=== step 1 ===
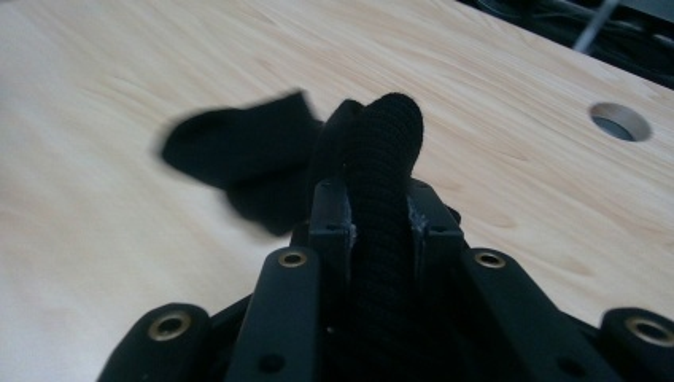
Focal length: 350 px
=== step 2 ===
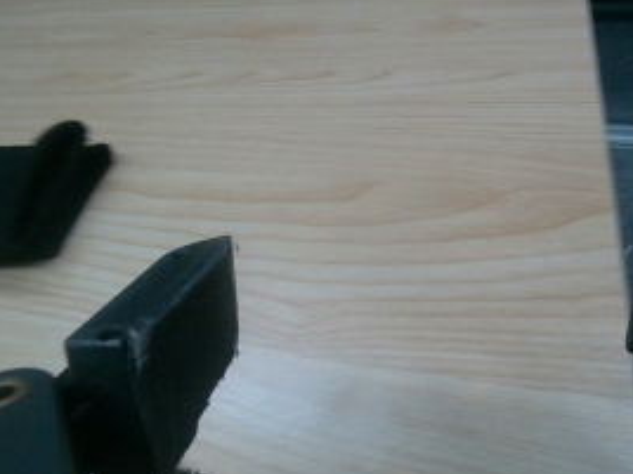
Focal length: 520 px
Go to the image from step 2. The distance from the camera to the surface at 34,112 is 0.324 m.
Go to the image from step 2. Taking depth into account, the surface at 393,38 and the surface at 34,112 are 0.217 m apart.
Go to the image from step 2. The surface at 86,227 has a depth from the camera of 0.230 m.
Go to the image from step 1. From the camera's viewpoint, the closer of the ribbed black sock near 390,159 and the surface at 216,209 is the ribbed black sock near 390,159.
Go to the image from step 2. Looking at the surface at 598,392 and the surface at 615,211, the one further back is the surface at 615,211.
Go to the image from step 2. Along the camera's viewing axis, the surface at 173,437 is 0.077 m out.
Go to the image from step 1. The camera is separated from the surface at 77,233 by 0.208 m.
